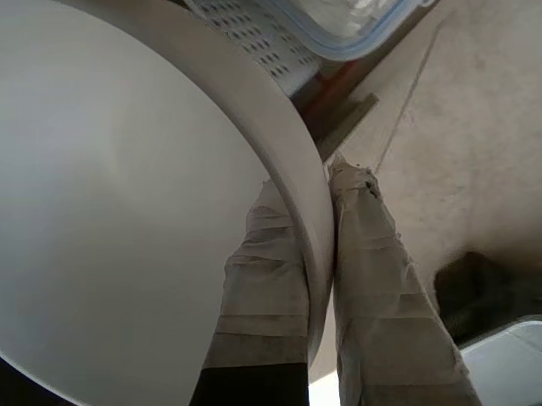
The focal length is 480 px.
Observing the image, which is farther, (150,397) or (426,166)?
(426,166)

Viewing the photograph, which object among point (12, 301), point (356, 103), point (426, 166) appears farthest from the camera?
point (426, 166)

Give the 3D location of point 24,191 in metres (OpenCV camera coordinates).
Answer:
(-0.066, -0.003, 0.127)

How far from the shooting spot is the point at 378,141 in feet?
2.228

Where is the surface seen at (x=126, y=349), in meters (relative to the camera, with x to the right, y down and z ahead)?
(-0.041, 0.042, 0.135)

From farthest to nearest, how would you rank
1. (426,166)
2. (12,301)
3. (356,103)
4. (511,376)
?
(426,166) → (356,103) → (511,376) → (12,301)

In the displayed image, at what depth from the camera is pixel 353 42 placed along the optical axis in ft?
1.156

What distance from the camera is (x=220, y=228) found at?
13.7 cm

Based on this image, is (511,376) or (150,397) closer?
(150,397)

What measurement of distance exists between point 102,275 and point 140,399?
3.6 cm

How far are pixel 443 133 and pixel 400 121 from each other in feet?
0.194

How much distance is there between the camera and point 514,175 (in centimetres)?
61.8

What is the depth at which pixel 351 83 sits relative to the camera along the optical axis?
56.6 cm

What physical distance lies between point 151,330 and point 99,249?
28mm

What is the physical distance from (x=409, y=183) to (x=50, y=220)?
615mm

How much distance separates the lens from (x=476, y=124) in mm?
608

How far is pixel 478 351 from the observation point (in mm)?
482

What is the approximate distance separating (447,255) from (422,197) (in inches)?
3.99

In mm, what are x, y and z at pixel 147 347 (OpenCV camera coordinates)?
(-35, 41, 136)

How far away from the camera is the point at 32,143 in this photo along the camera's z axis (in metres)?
0.125

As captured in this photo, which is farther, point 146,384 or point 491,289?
point 491,289

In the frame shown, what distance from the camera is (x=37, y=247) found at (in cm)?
13.1

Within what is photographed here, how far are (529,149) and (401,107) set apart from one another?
0.560ft
